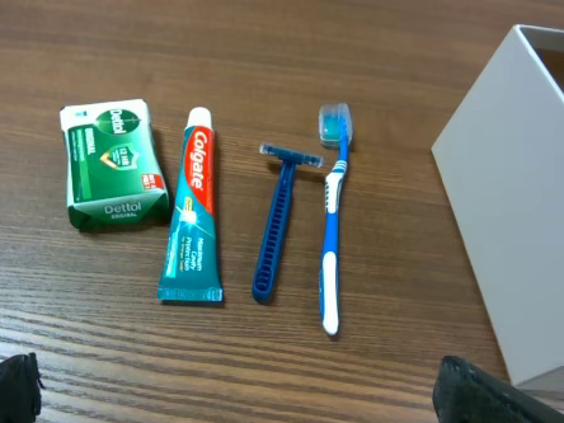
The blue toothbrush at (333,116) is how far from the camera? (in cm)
About 32.2 centimeters
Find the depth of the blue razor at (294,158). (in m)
About 0.284 meters
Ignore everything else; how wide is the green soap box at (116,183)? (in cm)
About 5.1 centimeters
